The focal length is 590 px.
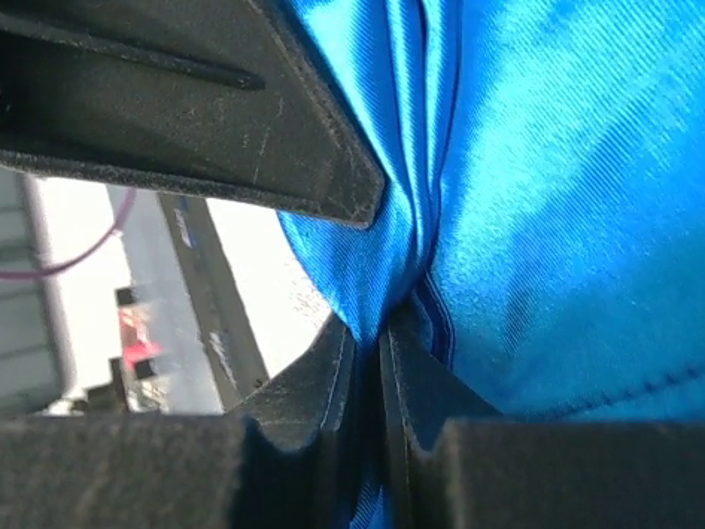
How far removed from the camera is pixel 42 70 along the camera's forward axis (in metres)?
0.107

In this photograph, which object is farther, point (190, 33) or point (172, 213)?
point (172, 213)

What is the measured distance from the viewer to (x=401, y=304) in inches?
5.09

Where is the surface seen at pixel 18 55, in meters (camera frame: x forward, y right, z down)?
(0.106, -0.060, -0.038)

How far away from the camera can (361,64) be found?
0.113 meters

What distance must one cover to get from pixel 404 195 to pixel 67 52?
0.069 meters

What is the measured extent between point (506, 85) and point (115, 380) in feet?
3.369

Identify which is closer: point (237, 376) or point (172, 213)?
point (237, 376)

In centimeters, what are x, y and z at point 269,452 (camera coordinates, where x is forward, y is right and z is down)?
(4.0, -0.6, 1.3)

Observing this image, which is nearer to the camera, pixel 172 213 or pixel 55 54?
pixel 55 54

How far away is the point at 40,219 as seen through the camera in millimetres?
2480

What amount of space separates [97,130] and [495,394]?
9.5 cm

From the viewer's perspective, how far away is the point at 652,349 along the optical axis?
0.091 meters

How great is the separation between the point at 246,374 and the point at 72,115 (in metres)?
0.226

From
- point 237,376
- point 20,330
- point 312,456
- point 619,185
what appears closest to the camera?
point 312,456

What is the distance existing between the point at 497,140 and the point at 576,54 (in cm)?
2.2

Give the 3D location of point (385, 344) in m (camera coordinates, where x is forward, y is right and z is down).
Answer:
(0.112, 0.006, 0.015)

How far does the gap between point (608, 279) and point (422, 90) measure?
5.1 cm

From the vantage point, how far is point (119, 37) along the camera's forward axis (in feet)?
0.343

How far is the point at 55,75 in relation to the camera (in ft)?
0.354

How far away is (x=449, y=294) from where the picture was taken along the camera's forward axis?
4.95 inches

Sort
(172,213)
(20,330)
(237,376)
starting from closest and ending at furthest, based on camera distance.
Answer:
(237,376), (172,213), (20,330)

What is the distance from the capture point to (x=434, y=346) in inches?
4.99
